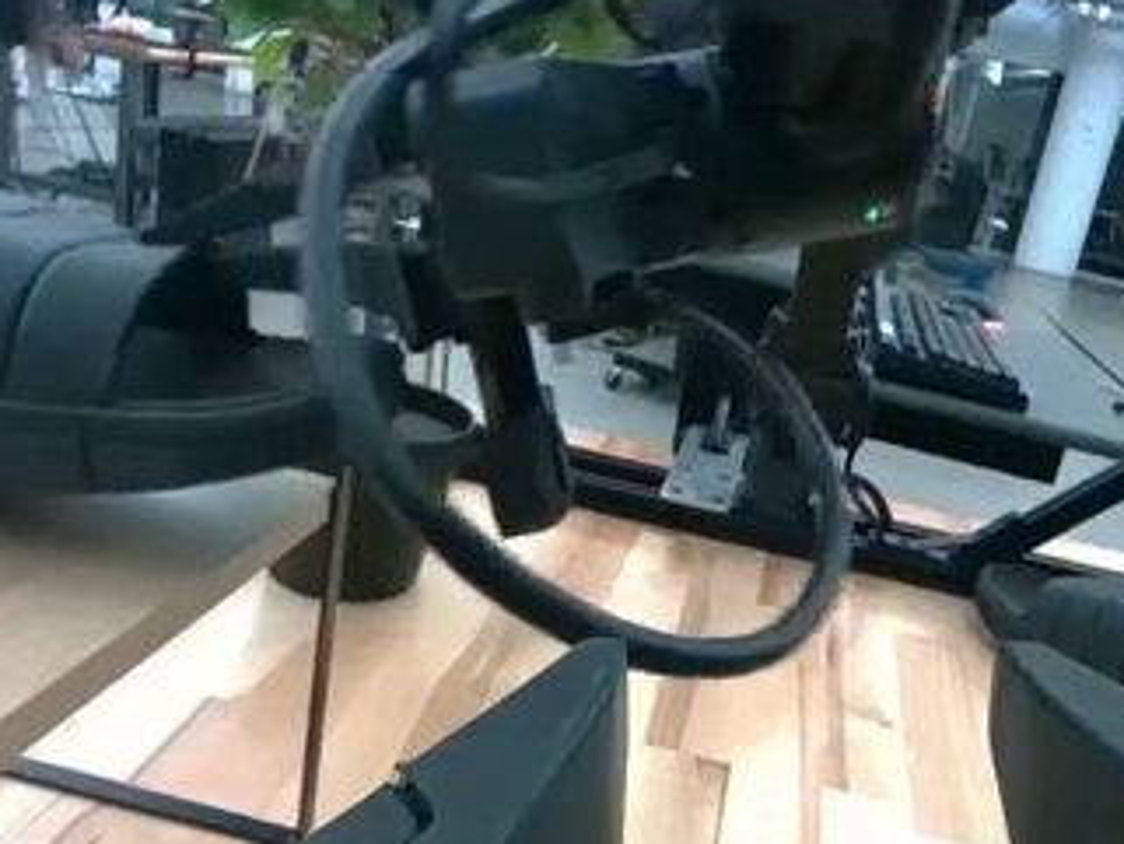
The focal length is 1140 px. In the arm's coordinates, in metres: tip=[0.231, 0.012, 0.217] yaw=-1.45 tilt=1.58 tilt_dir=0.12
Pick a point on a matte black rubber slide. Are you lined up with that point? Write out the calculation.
Matte black rubber slide: at (5, 355)
Where the gripper would land if it went straight down: below the image
Offset right in the image ~ -0.191 m
Offset up in the image ~ 0.196 m
Image right, in the arm's axes = (cos(yaw), sin(yaw)) = (cos(-1.45), sin(-1.45)) = (0.121, -0.993)
Image up, in the arm's axes = (-sin(yaw), cos(yaw)) = (0.993, 0.121)
Move = offset right * image right + offset up * image up = -0.191 * (0.121, -0.993) + 0.196 * (0.993, 0.121) = (0.172, 0.213) m
Target = tip + move = (0.231, 0.012) + (0.172, 0.213) = (0.403, 0.225) m
Length of the move = sqrt(0.172**2 + 0.213**2) = 0.274 m
Lined up (within 0.02 m)? 0.274 >= 0.02, so no
